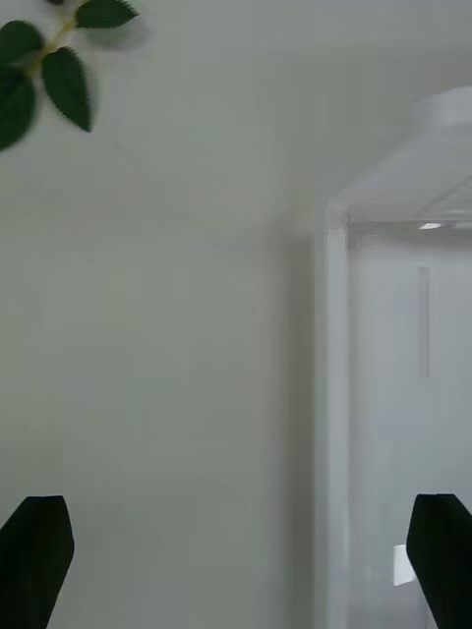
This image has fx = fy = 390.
Tell me the distance between the camera and the spot at pixel x=203, y=460.

0.274 metres

distance from camera to the spot at pixel x=76, y=583?

0.280 metres

Guess how far the spot at pixel x=263, y=608 is from the lens.

0.273 metres

What depth would a depth sensor at the camera report for the spot at pixel x=313, y=29?

0.266 metres

Checking: how far is the spot at pixel x=203, y=460 from the spot at pixel x=104, y=423?

0.076 metres

Measure how far the spot at pixel x=76, y=583 and the spot at pixel x=313, y=29 are from each other.

0.431 metres

How far off is the spot at pixel x=62, y=172 from the spot at pixel x=263, y=608?

0.345 metres

the depth at the spot at pixel x=104, y=423?

0.278 metres

